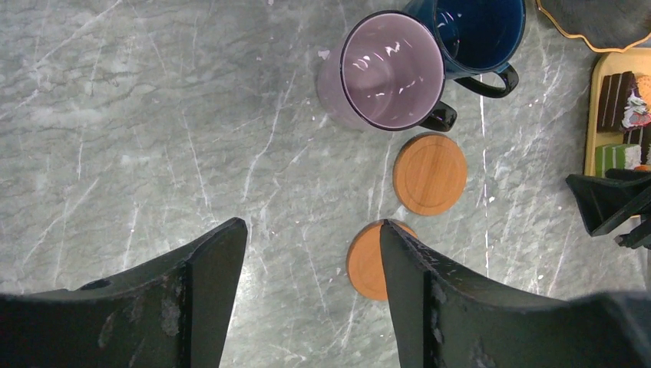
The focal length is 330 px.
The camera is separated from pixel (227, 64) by 29.9 cm.
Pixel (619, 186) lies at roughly 33.9 cm from the camera.
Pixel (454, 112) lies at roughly 28.1 cm from the camera.
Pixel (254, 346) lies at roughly 34.6 cm from the camera.
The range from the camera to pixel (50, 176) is 27.5 cm.
